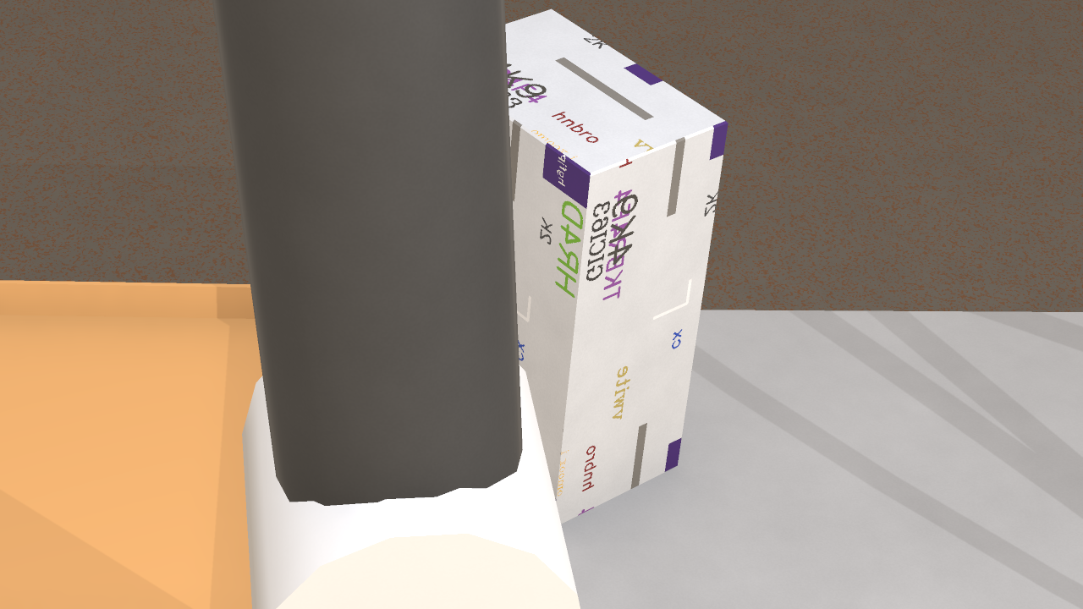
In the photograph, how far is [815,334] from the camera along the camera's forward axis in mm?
962

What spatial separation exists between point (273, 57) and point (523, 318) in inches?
12.71

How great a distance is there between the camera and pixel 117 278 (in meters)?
2.370

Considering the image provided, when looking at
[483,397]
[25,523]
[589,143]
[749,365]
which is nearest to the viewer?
[483,397]

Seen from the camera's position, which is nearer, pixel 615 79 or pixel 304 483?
pixel 304 483

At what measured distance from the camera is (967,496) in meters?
0.879

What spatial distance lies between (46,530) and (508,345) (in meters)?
0.313

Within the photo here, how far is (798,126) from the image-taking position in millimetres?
2751

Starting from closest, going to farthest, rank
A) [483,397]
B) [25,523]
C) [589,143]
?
1. [483,397]
2. [589,143]
3. [25,523]

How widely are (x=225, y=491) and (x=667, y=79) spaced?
2040 millimetres

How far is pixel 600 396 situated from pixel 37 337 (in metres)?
0.259

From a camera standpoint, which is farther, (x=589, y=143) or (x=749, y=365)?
(x=749, y=365)

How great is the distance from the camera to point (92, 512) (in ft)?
2.711

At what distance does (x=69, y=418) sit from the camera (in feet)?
2.858

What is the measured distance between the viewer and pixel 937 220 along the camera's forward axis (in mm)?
2595

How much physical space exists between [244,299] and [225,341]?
0.82 inches

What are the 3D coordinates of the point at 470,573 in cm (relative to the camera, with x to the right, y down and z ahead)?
(-1.9, 7.3, 57.5)

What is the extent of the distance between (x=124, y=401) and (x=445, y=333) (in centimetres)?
36.8

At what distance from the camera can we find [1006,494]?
88.1 centimetres

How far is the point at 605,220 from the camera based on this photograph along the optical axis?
30.05 inches

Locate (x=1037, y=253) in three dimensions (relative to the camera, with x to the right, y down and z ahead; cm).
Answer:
(59.7, -6.2, 255.2)

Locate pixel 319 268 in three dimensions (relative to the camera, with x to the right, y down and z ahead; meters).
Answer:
(-0.056, -0.009, 0.531)

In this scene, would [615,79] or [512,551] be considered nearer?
[512,551]
